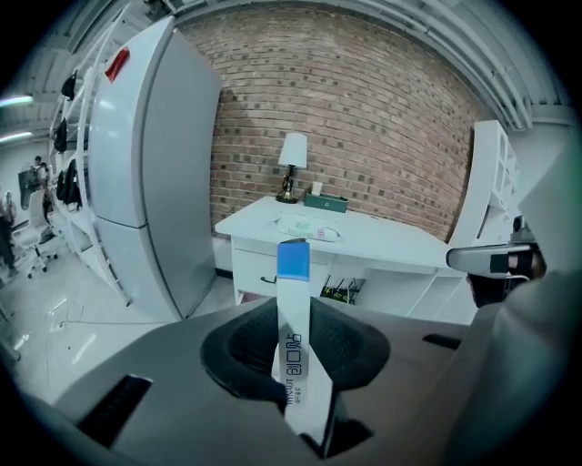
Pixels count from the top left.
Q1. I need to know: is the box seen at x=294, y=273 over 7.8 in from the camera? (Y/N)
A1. N

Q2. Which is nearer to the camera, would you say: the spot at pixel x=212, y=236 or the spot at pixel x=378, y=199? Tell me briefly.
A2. the spot at pixel x=378, y=199

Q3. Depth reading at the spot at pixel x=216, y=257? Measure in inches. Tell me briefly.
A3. Around 44.1 in.

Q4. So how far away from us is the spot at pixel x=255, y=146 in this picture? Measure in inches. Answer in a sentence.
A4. The camera is 31.7 in from the spot at pixel x=255, y=146.

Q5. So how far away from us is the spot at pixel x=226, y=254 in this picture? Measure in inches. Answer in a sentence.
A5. It's 43.6 in away.

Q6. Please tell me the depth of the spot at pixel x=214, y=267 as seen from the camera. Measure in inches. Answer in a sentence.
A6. Its depth is about 43.9 in.

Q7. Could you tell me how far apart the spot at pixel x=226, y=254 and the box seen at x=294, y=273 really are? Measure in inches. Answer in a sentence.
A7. The distance is about 46.0 in.

